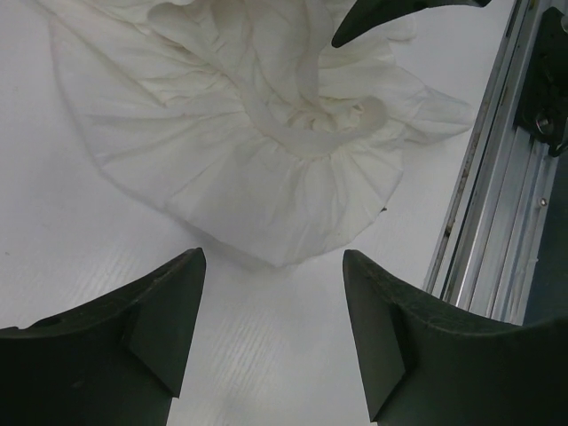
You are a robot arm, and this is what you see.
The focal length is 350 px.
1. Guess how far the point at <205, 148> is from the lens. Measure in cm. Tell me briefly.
27.2cm.
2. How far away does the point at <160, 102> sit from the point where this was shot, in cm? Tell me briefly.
28.0cm, roughly.
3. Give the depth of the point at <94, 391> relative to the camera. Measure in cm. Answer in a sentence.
It's 6.7cm away.
